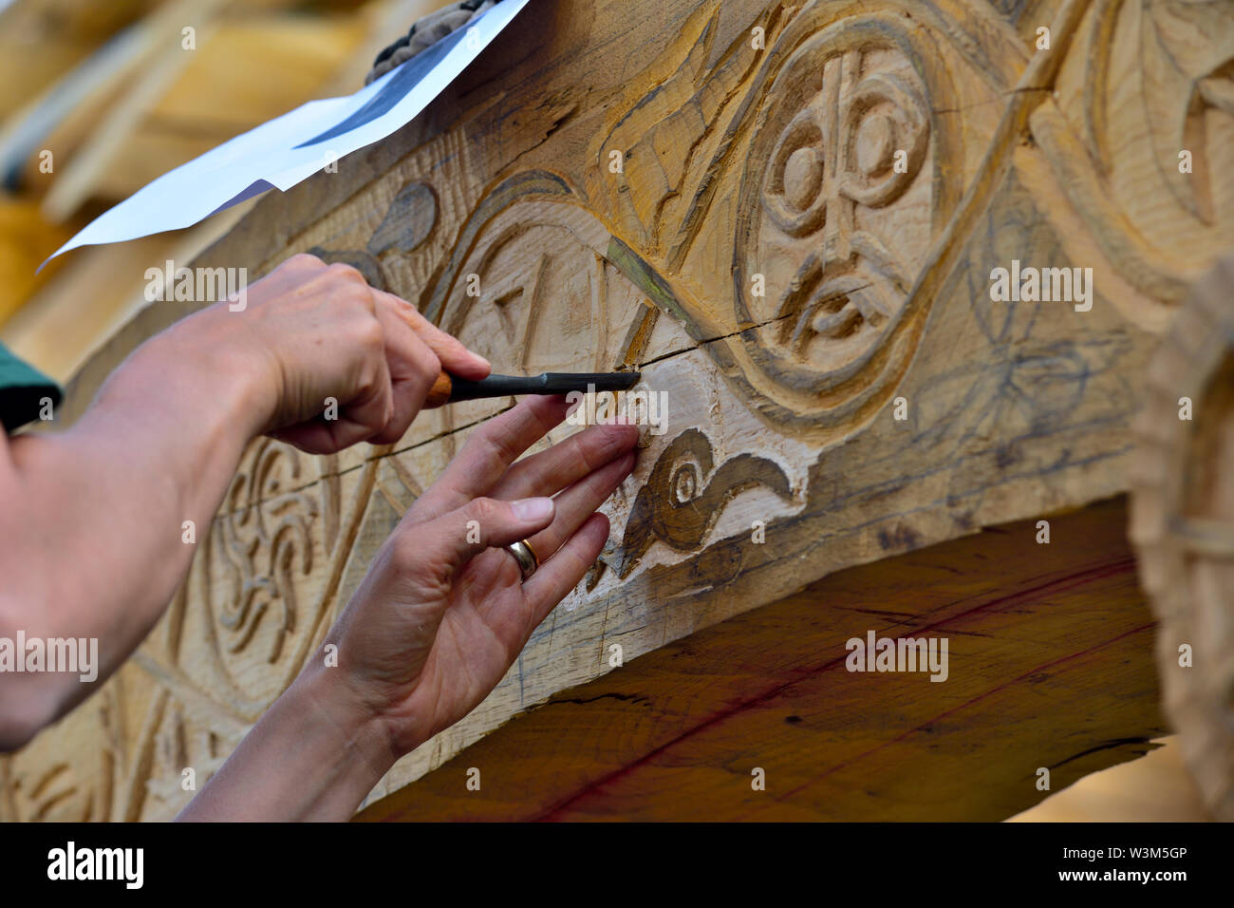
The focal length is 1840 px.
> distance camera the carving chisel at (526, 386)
About 42.8 in.
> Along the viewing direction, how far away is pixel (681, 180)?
About 45.6 in.
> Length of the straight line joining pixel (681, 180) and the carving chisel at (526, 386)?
About 7.0 in.
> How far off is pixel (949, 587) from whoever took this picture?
About 40.5 in.
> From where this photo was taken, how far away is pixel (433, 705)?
About 44.6 in.
